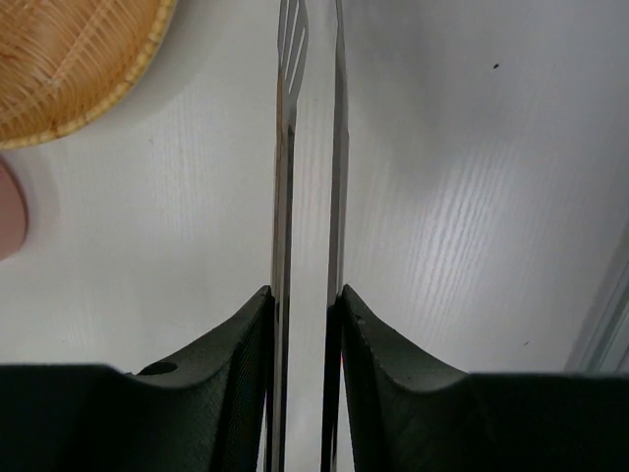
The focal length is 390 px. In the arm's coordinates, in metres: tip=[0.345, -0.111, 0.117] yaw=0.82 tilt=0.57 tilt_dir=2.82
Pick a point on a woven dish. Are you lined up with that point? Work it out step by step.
Woven dish: at (73, 54)
Going straight down, the gripper lands at: (348, 216)
Error right in the picture ≈ -0.184 m
Error up in the picture ≈ 0.095 m
Picture right, in the arm's axes = (cos(yaw), sin(yaw)) = (cos(0.82), sin(0.82)) = (0.682, 0.731)
Picture up, in the arm's axes = (-sin(yaw), cos(yaw)) = (-0.731, 0.682)
Move = error right × picture right + error up × picture up = -0.184 × (0.682, 0.731) + 0.095 × (-0.731, 0.682) = (-0.195, -0.070) m
Target = tip + move = (0.345, -0.111) + (-0.195, -0.070) = (0.150, -0.181) m
Length of the move = √((-0.195)² + (-0.070)²) = 0.207 m
Lined up (within 0.02 m)? 0.207 ≥ 0.02, so no
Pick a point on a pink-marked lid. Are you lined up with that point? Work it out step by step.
Pink-marked lid: at (12, 206)
Going straight down, the gripper lands at: (348, 216)
Error right in the picture ≈ -0.268 m
Error up in the picture ≈ -0.013 m (measured in the arm's xy plane; from this camera angle, the point appears above the landing spot)
Picture right, in the arm's axes = (cos(yaw), sin(yaw)) = (cos(0.82), sin(0.82)) = (0.682, 0.731)
Picture up, in the arm's axes = (-sin(yaw), cos(yaw)) = (-0.731, 0.682)
Move = error right × picture right + error up × picture up = -0.268 × (0.682, 0.731) + (-0.013) × (-0.731, 0.682) = (-0.173, -0.205) m
Target = tip + move = (0.345, -0.111) + (-0.173, -0.205) = (0.172, -0.316) m
Length of the move = √((-0.173)² + (-0.205)²) = 0.268 m
Lined up (within 0.02 m)? 0.268 ≥ 0.02, so no
